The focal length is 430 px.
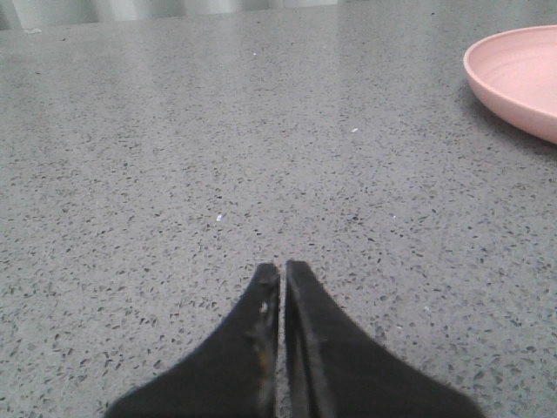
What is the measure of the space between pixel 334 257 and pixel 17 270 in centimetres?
14.6

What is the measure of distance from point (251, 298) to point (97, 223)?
162 mm

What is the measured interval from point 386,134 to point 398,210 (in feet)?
0.268

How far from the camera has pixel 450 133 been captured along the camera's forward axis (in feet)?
0.909

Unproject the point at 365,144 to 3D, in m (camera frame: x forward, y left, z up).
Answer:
(0.275, -0.055, 0.031)

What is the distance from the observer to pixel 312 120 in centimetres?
31.0

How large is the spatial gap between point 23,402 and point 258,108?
243mm

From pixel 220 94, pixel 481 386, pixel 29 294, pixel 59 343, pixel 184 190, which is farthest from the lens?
pixel 220 94

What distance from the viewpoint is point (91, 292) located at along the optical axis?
0.186 metres

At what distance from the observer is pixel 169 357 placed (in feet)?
0.515

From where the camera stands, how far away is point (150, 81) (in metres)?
0.404

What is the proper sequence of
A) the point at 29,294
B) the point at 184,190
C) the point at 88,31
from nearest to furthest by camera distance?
1. the point at 29,294
2. the point at 184,190
3. the point at 88,31

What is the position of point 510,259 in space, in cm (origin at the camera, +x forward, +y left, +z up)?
(18.4, -9.8, -2.9)

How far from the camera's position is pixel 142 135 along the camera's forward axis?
0.309m

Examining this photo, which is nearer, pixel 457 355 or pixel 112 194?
pixel 457 355

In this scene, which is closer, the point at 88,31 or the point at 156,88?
the point at 156,88

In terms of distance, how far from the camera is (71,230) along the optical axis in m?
0.223

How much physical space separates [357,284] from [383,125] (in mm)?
147

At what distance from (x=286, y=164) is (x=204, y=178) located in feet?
0.166

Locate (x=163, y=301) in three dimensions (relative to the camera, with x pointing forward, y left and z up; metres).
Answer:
(0.178, 0.048, -0.046)

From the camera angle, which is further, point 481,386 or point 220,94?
point 220,94

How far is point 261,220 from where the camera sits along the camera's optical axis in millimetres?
218

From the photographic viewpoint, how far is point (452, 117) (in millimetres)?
296
